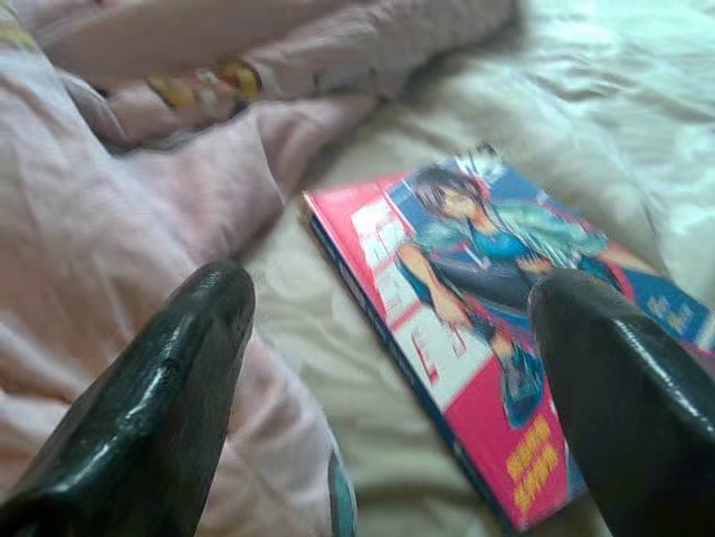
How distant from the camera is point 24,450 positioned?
0.128 meters

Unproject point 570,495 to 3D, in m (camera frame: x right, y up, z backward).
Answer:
(0.082, -0.088, -0.173)

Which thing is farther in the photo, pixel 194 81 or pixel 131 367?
pixel 194 81

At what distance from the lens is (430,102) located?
1.251 feet

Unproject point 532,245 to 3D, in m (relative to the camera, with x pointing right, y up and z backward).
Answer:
(0.100, 0.014, -0.258)

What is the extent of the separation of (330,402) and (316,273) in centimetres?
7.5

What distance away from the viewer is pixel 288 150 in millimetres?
293

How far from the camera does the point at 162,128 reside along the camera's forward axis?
288 millimetres

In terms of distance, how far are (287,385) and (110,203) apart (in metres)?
0.098

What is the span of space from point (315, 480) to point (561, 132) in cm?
31.0

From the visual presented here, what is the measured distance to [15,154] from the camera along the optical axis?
0.577 feet

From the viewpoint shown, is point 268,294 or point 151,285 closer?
point 151,285

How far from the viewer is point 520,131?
35.2cm

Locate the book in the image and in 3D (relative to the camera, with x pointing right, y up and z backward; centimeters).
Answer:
(503,324), at (7.0, -2.8, -22.0)

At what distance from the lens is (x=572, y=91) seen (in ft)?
1.347

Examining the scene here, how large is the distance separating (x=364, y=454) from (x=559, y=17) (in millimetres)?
568

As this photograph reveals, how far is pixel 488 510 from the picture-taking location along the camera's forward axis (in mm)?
175

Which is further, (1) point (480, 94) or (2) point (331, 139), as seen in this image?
(1) point (480, 94)
